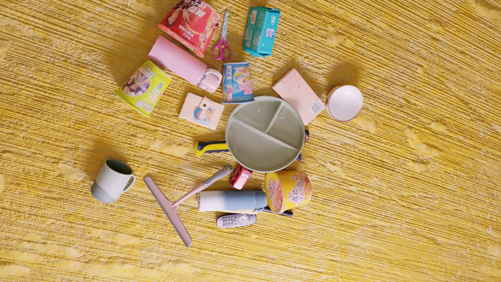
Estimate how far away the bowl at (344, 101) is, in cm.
110.0
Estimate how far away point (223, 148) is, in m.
1.066
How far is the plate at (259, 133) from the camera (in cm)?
104.2
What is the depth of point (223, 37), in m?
0.976
